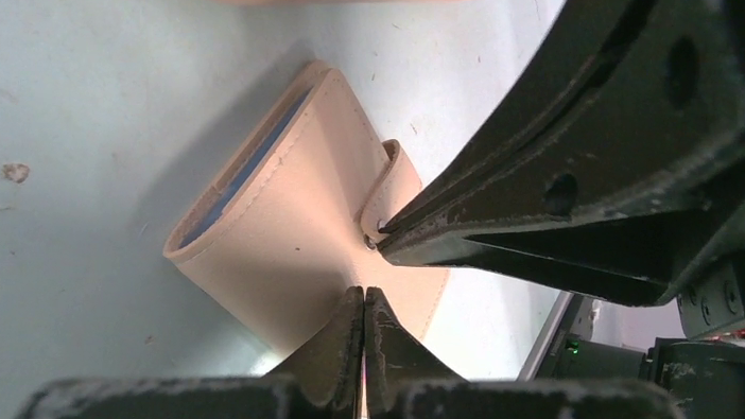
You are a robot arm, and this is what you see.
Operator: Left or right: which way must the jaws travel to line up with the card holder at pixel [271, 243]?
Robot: Left.
